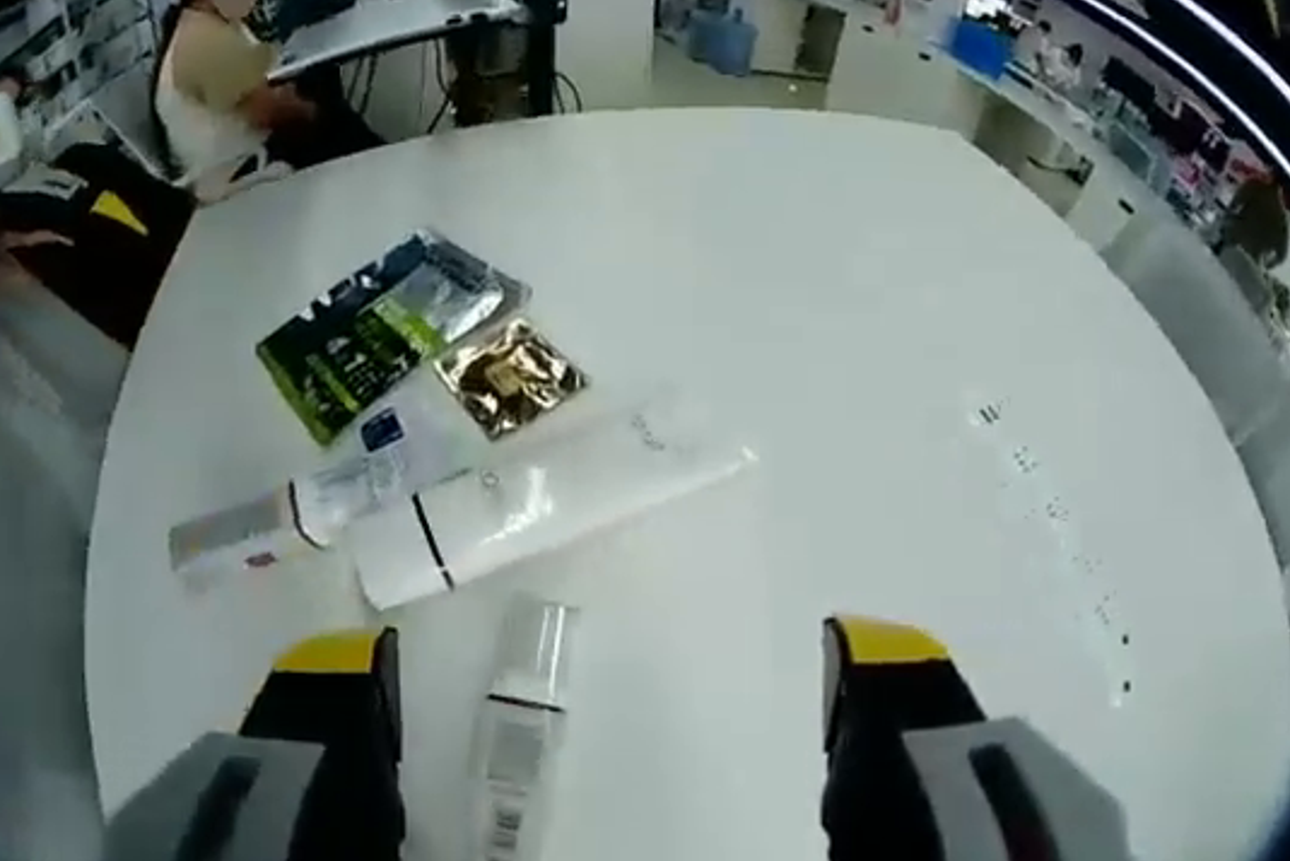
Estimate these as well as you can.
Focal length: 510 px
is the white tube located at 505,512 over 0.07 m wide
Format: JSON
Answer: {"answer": false}
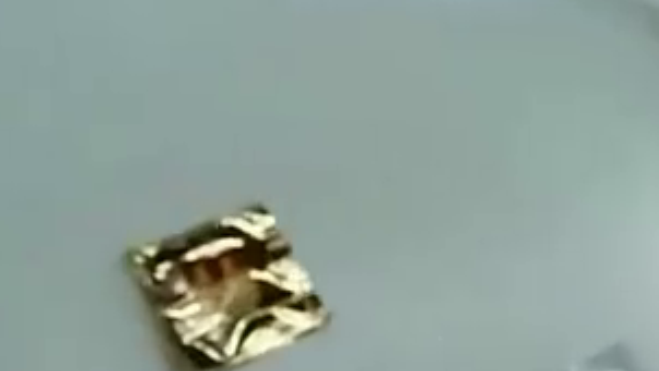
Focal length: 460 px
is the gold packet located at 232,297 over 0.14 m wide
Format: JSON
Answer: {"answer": false}
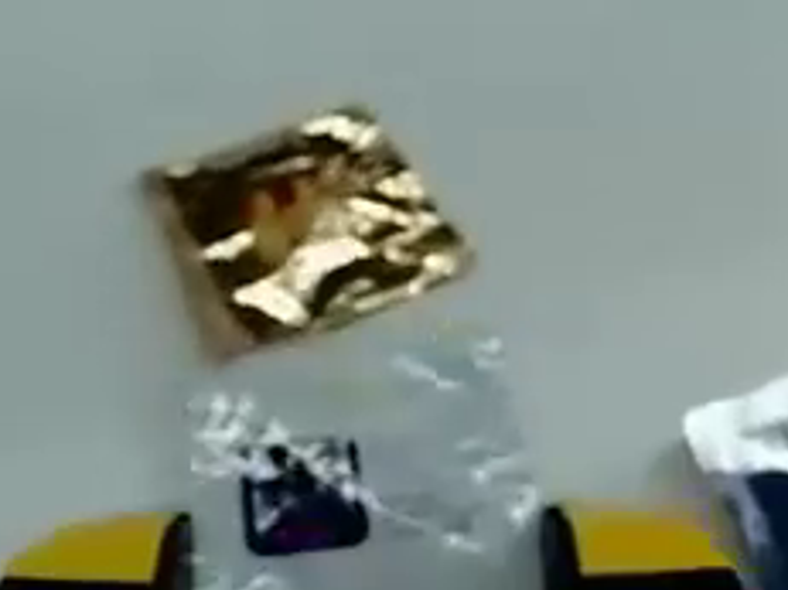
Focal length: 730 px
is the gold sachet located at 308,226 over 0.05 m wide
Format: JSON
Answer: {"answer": true}
